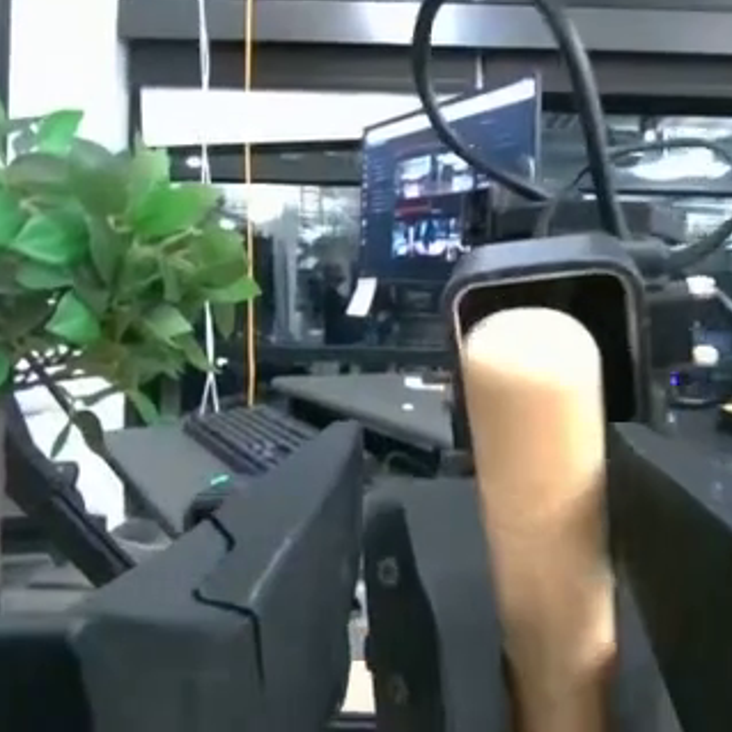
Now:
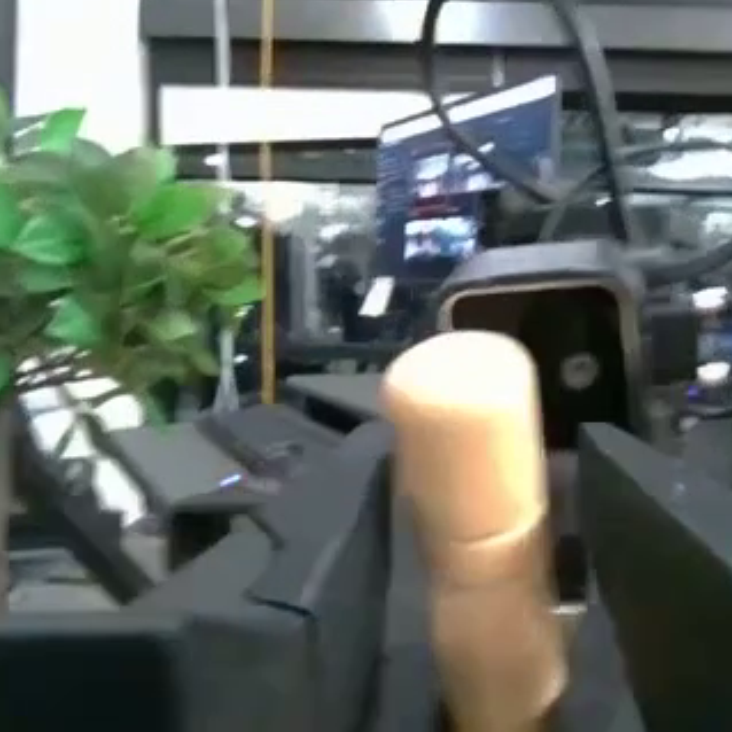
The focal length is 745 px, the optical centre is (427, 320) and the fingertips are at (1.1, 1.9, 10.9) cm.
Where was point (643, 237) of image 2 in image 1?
[632, 232]
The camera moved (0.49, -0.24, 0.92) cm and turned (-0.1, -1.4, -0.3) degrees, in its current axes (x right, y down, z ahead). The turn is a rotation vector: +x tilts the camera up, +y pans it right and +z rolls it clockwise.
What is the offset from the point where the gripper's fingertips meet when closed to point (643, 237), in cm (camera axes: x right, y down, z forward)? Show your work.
Match in image 1: (632, 232)
Lens distortion: small
With the camera's turn undone = (632, 232) rotated by (0.1, 1.4, 0.3) degrees = (652, 231)
Disparity in x = 652 - 643 = 9 px, too small to triangulate
Depth by eye ≈ 18.3 cm
Right of the camera = (x - centre x) · depth / focal length = (643 - 427) · 18.3 / 745 = 5.3 cm
Down from the camera = (y - centre y) · depth / focal length = (237 - 320) · 18.3 / 745 = -2.0 cm
From the fingertips = (right, down, depth) - fingertips = (5.3, -2.0, 18.3) - (1.1, 1.9, 10.9) = (4.2, -3.9, 7.4) cm
Between the fingers? no
